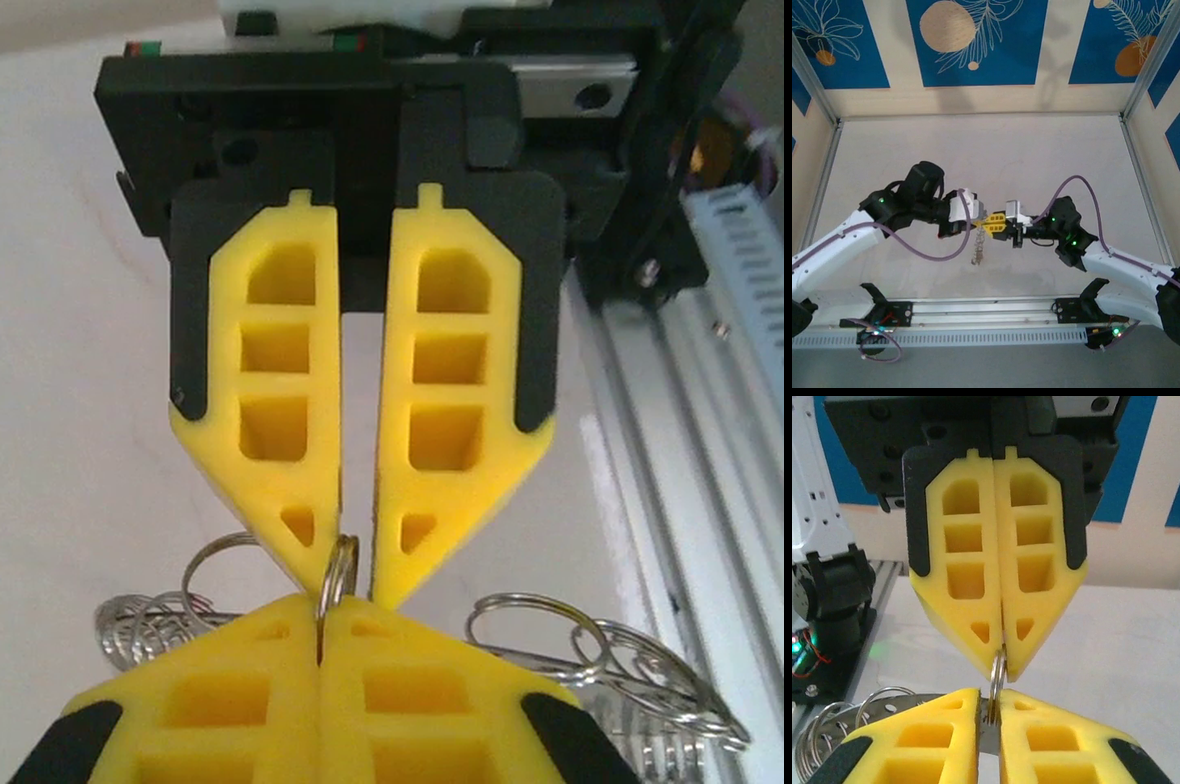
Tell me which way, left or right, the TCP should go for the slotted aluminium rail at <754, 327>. right
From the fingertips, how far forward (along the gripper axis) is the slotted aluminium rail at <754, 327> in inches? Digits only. 11
